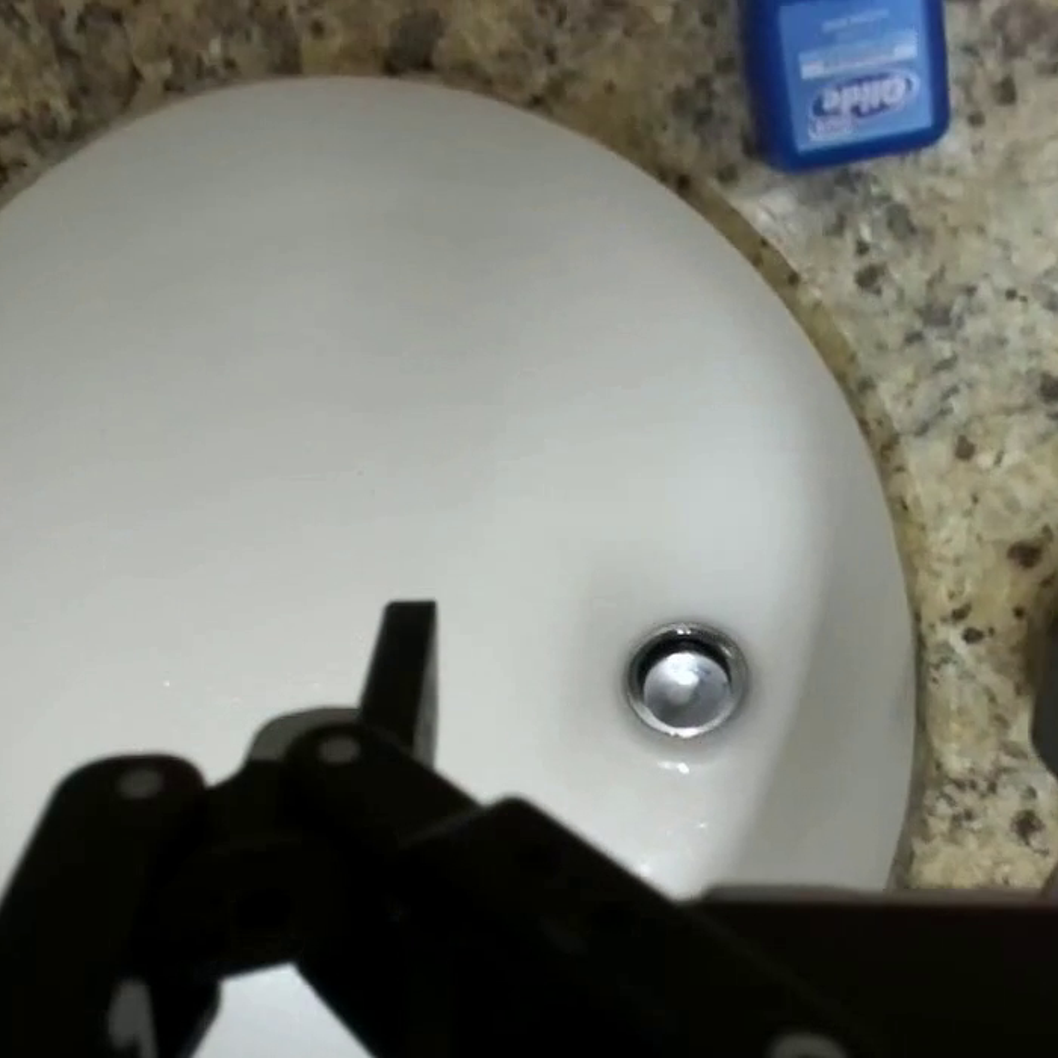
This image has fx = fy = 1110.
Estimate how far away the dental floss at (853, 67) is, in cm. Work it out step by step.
True size ≈ 4.3 cm
Edges: (745, 72), (946, 63)
Apparent size = √((946 - 745)² + (72 - 63)²) = 201 px
Depth = focal length × true size / apparent size = 1110 × 4.3 / 201 = 23.7 cm
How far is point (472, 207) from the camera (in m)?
0.282
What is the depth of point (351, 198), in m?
0.283
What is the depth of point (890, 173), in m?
0.262
